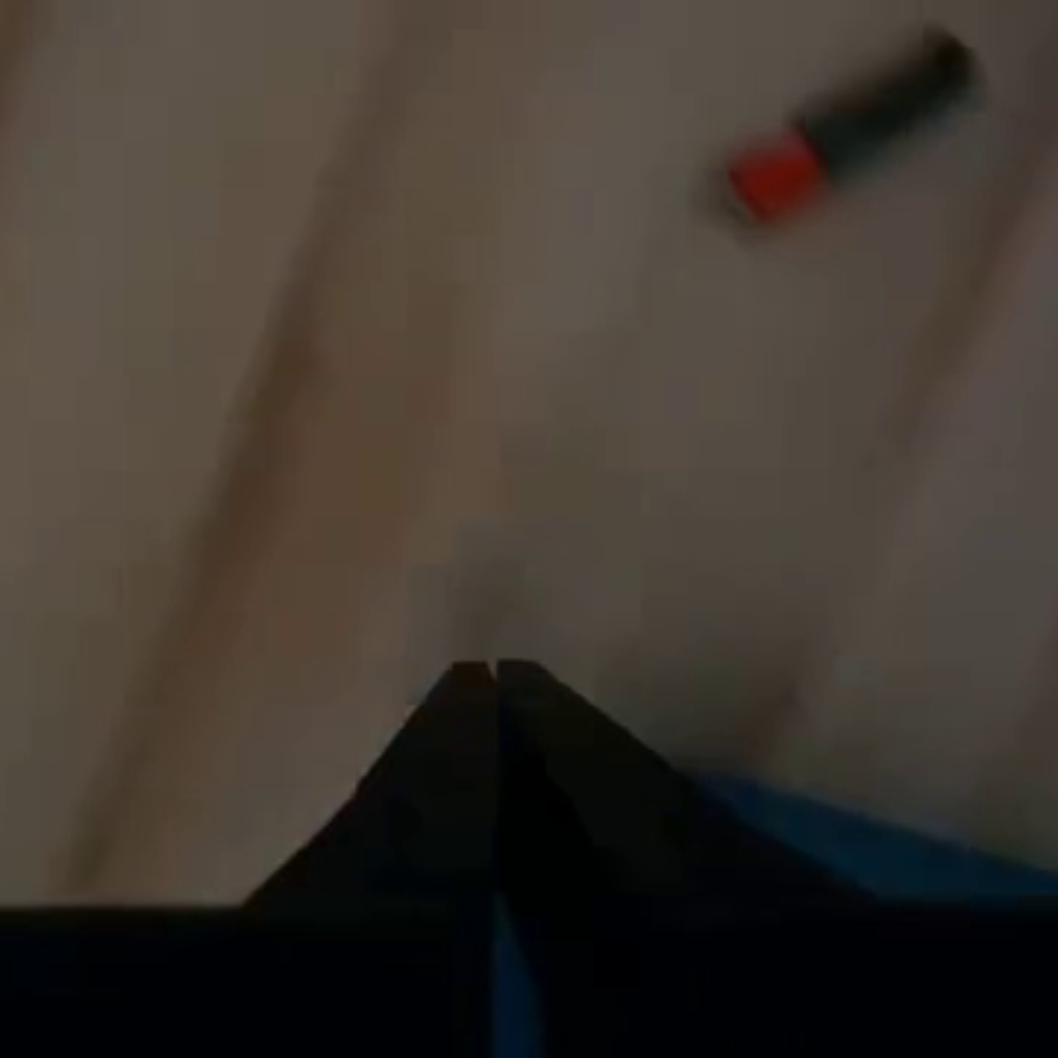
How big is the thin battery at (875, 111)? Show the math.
True size ≈ 5.3 cm
Endpoints: (736, 204), (968, 49)
Size in the image = √((968 - 736)² + (204 - 49)²) = 279 px
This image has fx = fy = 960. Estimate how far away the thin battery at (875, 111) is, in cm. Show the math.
Depth = focal length × true size / size in the image = 960 × 5.3 / 279 = 18.2 cm
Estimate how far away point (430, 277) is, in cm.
20.2
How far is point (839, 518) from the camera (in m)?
0.20
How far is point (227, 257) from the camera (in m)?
0.20
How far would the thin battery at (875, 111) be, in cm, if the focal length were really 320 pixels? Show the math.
Depth = focal length × true size / size in the image = 320 × 5.3 / 279 = 6.1 cm
